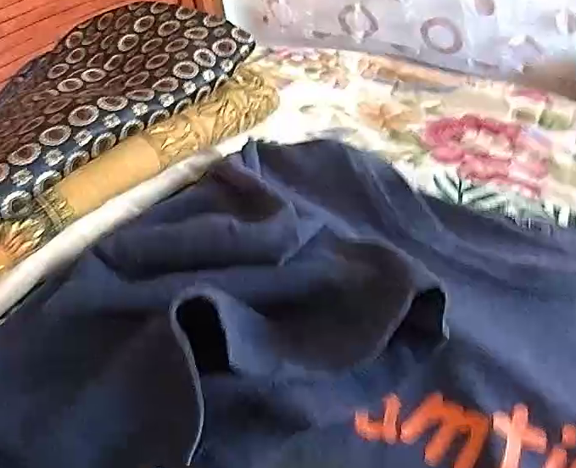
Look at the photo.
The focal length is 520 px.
Camera distance of the bed at pixel (550,153)? 972 millimeters
Along the viewing direction, how far away is point (209,134)? 366 millimeters
How far away from the viewer does point (93,147) sit? 303 millimeters
What distance is point (432,8) from the camera at? 1823 millimeters
If I'm looking through this camera, how far away is point (30,9)? 823 millimeters
what's the real distance the bed at pixel (550,153) to point (162,62) 860 millimeters
Report the depth value at point (162,62). 371 millimeters
